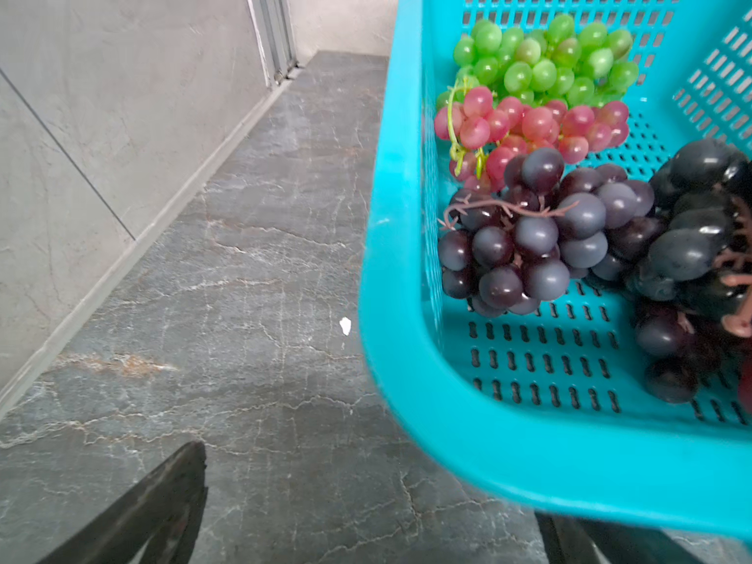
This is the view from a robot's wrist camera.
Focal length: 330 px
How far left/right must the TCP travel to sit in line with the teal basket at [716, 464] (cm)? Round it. Right: 6 centimetres
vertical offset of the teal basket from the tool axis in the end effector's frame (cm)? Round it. Up: 4 centimetres
